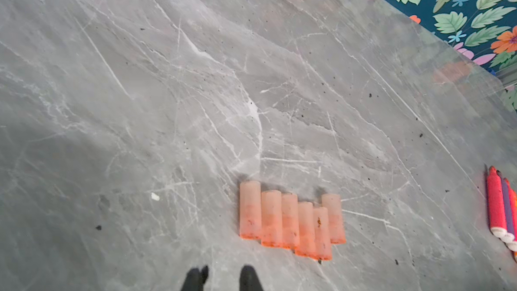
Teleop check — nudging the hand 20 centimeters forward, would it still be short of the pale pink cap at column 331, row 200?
No.

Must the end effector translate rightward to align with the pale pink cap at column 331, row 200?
Yes.

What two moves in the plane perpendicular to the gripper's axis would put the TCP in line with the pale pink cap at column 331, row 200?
8.8 centimeters to the right, then 8.0 centimeters down.

